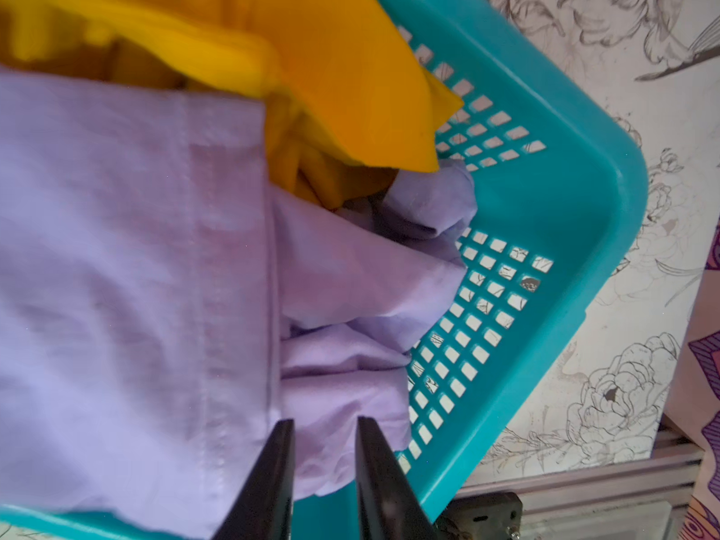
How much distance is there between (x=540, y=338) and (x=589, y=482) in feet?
1.045

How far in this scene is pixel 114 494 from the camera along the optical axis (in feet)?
0.345

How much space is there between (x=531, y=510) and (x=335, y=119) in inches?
16.53

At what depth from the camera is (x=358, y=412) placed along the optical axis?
0.480ft

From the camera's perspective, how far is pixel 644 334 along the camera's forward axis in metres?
0.318

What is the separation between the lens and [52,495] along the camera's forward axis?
0.096 m

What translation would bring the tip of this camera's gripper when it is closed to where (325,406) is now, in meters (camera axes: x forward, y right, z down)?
(0.036, -0.005, 0.006)

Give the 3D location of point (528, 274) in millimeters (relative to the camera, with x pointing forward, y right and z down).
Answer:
(168, 85, 2)

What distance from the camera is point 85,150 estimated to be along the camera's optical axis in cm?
7.6

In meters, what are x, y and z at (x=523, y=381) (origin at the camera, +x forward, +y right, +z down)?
(0.157, 0.077, 0.050)

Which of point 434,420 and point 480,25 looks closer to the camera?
point 480,25

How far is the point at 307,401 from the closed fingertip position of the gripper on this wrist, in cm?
3.1

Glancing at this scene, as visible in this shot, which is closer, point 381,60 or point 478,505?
point 381,60

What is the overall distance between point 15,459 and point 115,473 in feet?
0.097

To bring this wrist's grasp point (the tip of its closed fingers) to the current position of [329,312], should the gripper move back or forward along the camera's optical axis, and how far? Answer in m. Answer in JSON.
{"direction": "forward", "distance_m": 0.034}

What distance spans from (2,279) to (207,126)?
70 millimetres

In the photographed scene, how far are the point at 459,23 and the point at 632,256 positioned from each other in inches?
10.95

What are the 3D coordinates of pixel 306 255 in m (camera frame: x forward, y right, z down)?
(0.122, -0.022, -0.006)

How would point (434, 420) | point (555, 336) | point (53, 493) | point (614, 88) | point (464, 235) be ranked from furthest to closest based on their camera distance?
point (614, 88) > point (464, 235) > point (434, 420) > point (555, 336) > point (53, 493)

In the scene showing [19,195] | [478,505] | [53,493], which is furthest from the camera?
[478,505]

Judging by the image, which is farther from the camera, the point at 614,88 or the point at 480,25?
the point at 614,88

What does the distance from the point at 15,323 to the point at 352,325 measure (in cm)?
11.9

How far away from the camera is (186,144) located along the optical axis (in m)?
0.089

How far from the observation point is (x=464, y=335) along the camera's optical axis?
18.9 cm

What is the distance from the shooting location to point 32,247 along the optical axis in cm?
7.5

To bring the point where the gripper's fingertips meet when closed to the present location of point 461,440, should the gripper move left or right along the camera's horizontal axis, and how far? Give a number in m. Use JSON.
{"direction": "right", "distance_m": 0.060}

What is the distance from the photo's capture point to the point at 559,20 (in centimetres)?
22.2
